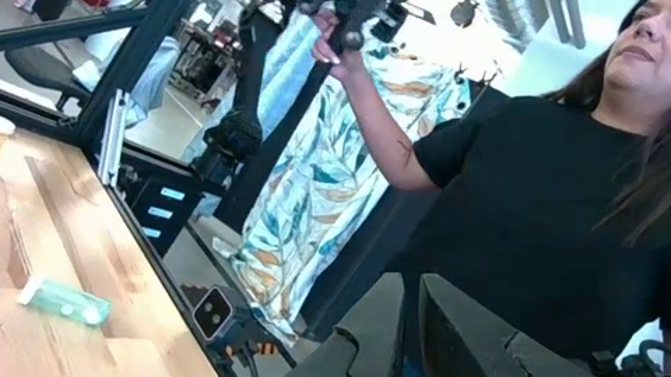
Which of these two is further from the camera: pixel (x=24, y=141), pixel (x=299, y=78)?
A. pixel (x=299, y=78) B. pixel (x=24, y=141)
=> A. pixel (x=299, y=78)
depth of pixel (x=446, y=298)
A. 37.5 centimetres B. 18.0 centimetres C. 8.7 centimetres
=> C. 8.7 centimetres
Depth check: is pixel (x=439, y=370) in front of pixel (x=329, y=204) from the camera's point of view?
A. No B. Yes
=> B. Yes
